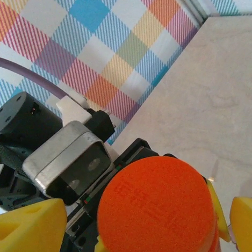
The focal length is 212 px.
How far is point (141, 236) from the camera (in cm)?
7.8
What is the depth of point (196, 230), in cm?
7.6
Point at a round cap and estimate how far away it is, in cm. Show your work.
Pixel: (155, 209)
Edge pixels: (98, 206), (215, 206)
Apparent size = 215 - 98 = 117 px
Actual size ≈ 4.7 cm
Depth = focal length · actual size / apparent size = 212 · 4.7 / 117 = 8.5 cm
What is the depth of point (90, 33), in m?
0.636
